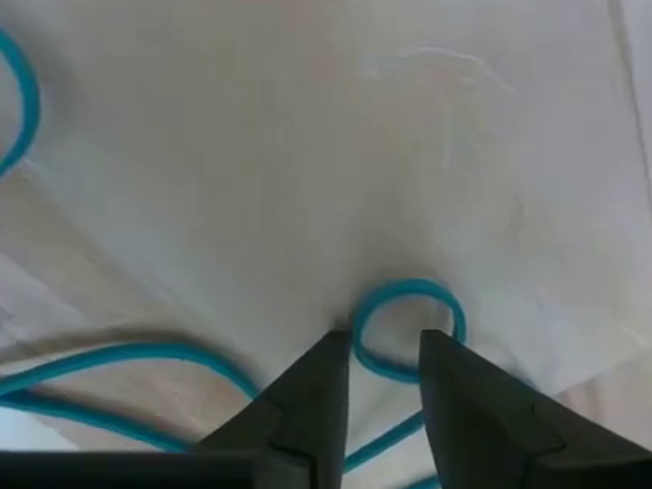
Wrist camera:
**Question:** Quick one: point (x=397, y=430) or point (x=210, y=219), which is farther out from the camera?
**Answer:** Point (x=397, y=430)

**Question:** Could you estimate how much farther point (x=630, y=233) is from the camera than point (x=543, y=405)? [cm]
**Answer:** Around 2.5 centimetres

**Question:** Estimate the camera's range to point (x=229, y=319). [cm]
**Answer:** Around 8.8 centimetres

**Question:** how far away is point (x=640, y=169) from the camera in this shot
[cm]
**Answer:** Around 8.7 centimetres

**Question:** Estimate, in the real 3D scene, the distance from point (x=229, y=319) to point (x=640, y=169). [cm]
**Answer:** Around 7.6 centimetres

**Question:** Q: distance between point (x=219, y=27) and point (x=630, y=233)? [cm]
**Answer:** Around 8.2 centimetres

